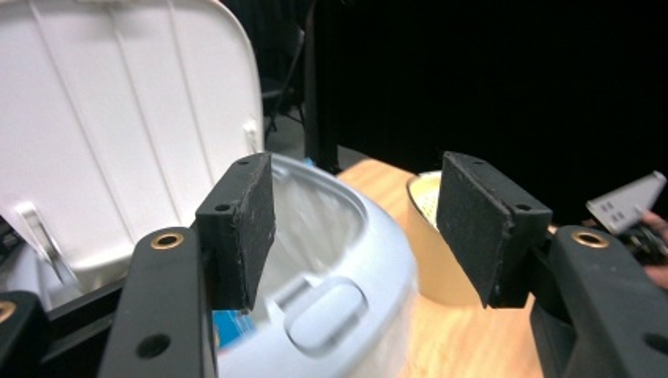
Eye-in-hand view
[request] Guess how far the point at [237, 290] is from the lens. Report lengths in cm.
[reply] Measured from the camera, the point at [237, 290] is 8.1 cm away.
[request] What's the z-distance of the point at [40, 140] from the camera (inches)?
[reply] Looking through the camera, the point at [40, 140] is about 6.8 in away.
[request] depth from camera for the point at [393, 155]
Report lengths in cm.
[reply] The camera sees the point at [393, 155] at a depth of 157.6 cm.
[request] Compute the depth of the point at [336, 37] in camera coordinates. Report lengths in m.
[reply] The point at [336, 37] appears at a camera distance of 1.503 m.
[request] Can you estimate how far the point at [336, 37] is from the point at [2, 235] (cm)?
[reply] The vector from the point at [2, 235] to the point at [336, 37] has a length of 170.6 cm.
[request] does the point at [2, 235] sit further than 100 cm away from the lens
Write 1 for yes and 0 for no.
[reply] 1
